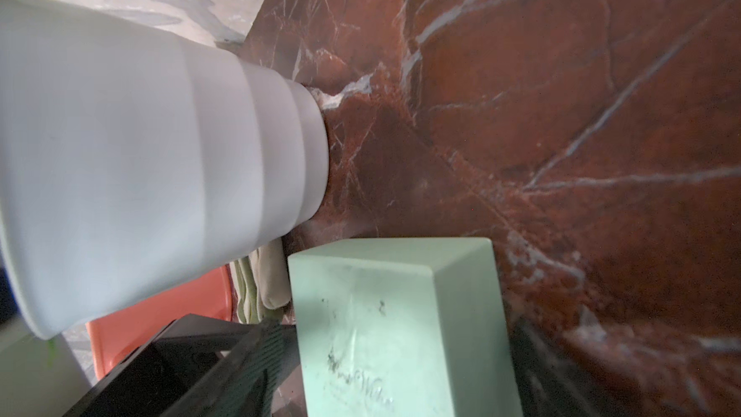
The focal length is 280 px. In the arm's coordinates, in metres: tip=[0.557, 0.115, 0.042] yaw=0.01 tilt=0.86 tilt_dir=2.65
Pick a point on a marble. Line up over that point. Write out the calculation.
Marble: pixel (552, 73)
Where the gripper would land: (395, 330)
Gap right in the picture ≈ 0.036 m
Gap up in the picture ≈ 0.078 m
Picture right, in the arm's axes = (cos(yaw), sin(yaw)) = (cos(0.01), sin(0.01)) = (1.000, 0.010)
Picture up, in the arm's axes = (-sin(yaw), cos(yaw)) = (-0.010, 1.000)
Move = gap right * picture right + gap up * picture up = 0.036 * (1.000, 0.010) + 0.078 * (-0.010, 1.000) = (0.035, 0.078) m
Target = tip + move = (0.557, 0.115) + (0.035, 0.078) = (0.592, 0.193) m
Distance to move = sqrt(0.035^2 + 0.078^2) = 0.085 m
Already lined up (within 0.02 m)? 0.085 >= 0.02, so no
